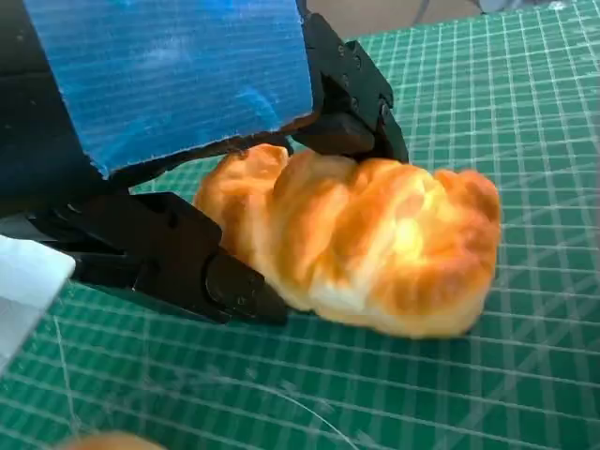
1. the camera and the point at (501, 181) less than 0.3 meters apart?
yes
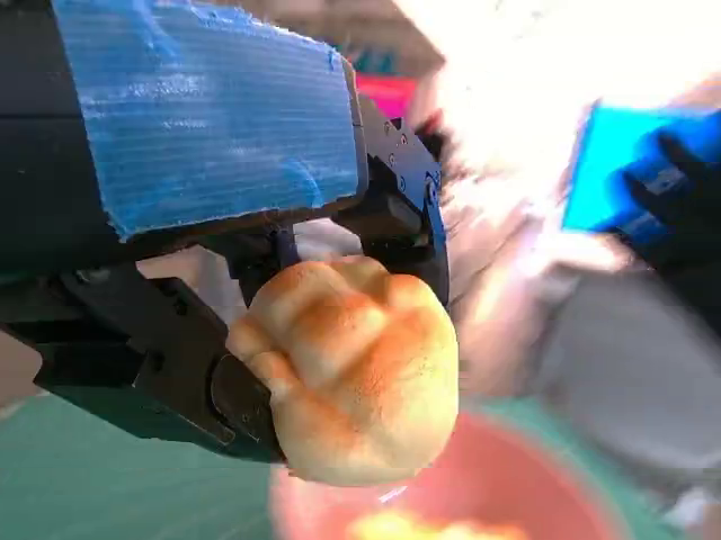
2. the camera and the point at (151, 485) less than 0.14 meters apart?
no
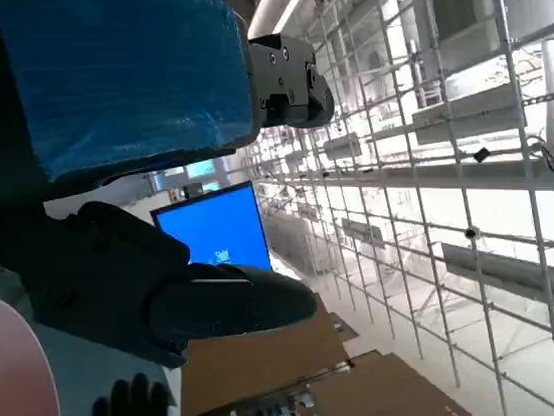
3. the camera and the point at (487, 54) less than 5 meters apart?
yes
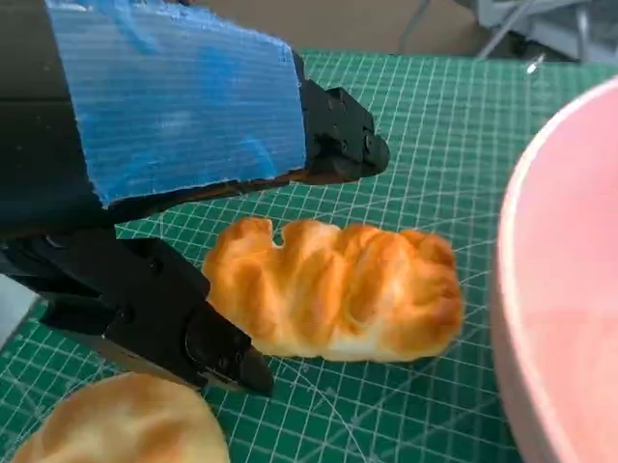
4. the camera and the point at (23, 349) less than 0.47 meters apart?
yes
